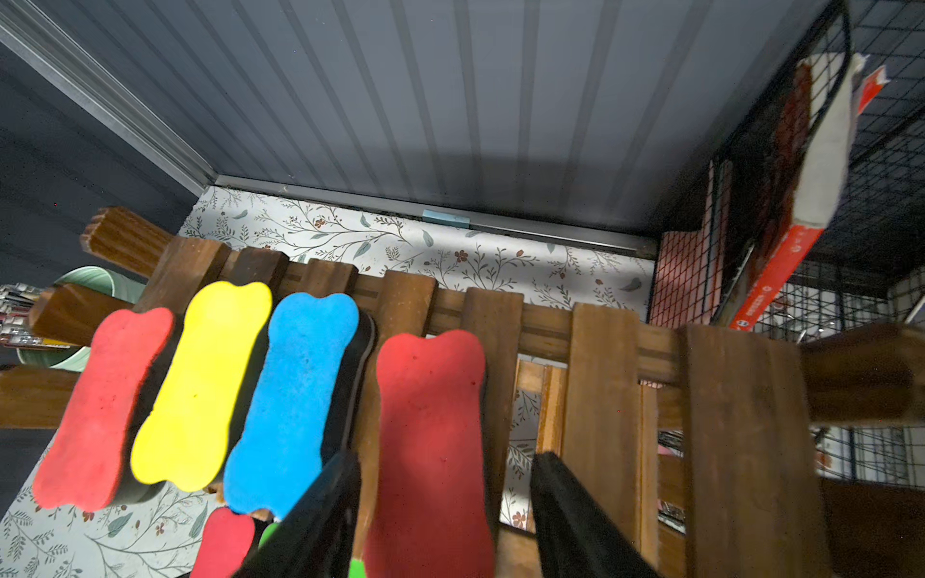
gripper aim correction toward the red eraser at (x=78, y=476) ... left 13 cm, down 2 cm
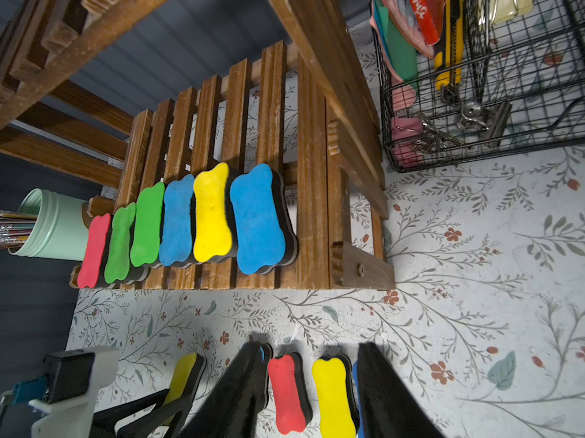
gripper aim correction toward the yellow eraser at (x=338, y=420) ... right 3 cm, down 20 cm
